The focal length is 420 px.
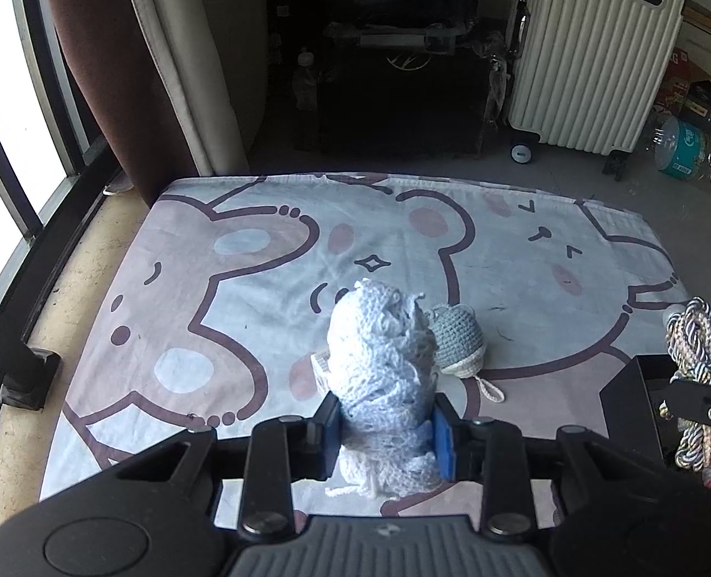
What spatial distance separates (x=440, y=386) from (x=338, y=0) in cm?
79.5

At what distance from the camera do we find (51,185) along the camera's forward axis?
1.524ft

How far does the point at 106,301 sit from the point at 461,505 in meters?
0.434

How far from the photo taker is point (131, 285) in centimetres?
43.4

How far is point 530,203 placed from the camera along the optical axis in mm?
508

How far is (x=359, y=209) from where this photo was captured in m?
0.494

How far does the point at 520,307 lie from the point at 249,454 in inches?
14.74

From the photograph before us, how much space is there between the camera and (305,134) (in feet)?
2.725

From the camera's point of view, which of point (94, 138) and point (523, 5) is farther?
point (523, 5)

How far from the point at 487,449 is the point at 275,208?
1.482 feet

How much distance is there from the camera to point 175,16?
34.4 centimetres

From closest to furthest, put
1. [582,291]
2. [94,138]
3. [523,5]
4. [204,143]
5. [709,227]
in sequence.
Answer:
[582,291], [204,143], [94,138], [523,5], [709,227]

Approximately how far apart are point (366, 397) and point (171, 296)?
35.5cm

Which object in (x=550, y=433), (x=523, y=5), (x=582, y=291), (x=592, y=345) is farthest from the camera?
(x=523, y=5)

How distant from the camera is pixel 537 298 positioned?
0.414 metres

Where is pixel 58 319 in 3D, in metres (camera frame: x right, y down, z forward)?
(-0.419, 0.038, 0.473)

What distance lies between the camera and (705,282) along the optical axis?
67.2 cm

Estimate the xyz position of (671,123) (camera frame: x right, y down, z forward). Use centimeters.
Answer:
(89.3, -49.4, 86.6)

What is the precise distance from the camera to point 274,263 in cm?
44.6

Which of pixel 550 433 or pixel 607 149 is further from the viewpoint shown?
pixel 607 149

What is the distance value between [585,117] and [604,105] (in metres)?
0.057

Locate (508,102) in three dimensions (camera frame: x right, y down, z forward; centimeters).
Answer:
(34.4, -43.4, 84.3)

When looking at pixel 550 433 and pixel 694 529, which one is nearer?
pixel 694 529
